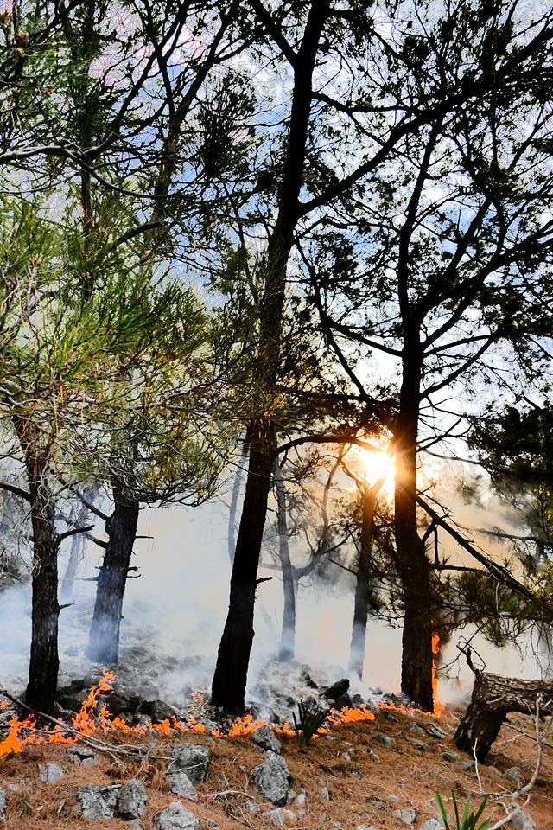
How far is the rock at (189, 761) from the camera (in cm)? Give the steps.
Endpoints: (169, 763), (209, 763)
Physical size ≈ 21.5 cm
Size in the image = 209 - 169 = 40 px
Focal length ≈ 540 px
Distance from the camera = focal length × physical size / size in the image = 540 × 21.5 / 40 = 290.2 cm
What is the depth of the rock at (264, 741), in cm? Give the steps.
Endpoints: (251, 740), (278, 740)
Physical size ≈ 17.7 cm
Size in the image = 278 - 251 = 27 px
Distance from the camera = focal length × physical size / size in the image = 540 × 17.7 / 27 = 354.0 cm
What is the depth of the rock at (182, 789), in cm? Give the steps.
Endpoints: (171, 774), (194, 802)
Physical size ≈ 17.9 cm
Size in the image = √((194 - 171)² + (802 - 774)²) = 36 px
Distance from the camera = focal length × physical size / size in the image = 540 × 17.9 / 36 = 268.5 cm
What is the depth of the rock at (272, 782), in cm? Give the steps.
Endpoints: (273, 752), (273, 805)
Physical size ≈ 28.0 cm
Size in the image = 805 - 752 = 53 px
Distance from the camera = focal length × physical size / size in the image = 540 × 28.0 / 53 = 285.3 cm
